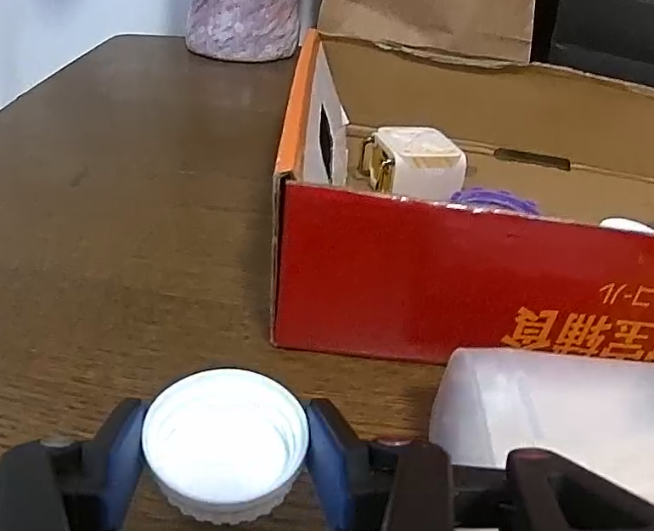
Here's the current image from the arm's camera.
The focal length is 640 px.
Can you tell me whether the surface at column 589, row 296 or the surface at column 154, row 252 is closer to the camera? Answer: Closer: the surface at column 589, row 296
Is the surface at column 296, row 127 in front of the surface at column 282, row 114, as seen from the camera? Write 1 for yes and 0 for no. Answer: 1
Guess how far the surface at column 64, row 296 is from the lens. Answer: Close to 9.9 inches.
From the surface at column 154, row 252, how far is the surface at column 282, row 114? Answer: Just about 8.0 inches.
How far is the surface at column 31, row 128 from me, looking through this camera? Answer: Looks like 15.7 inches.
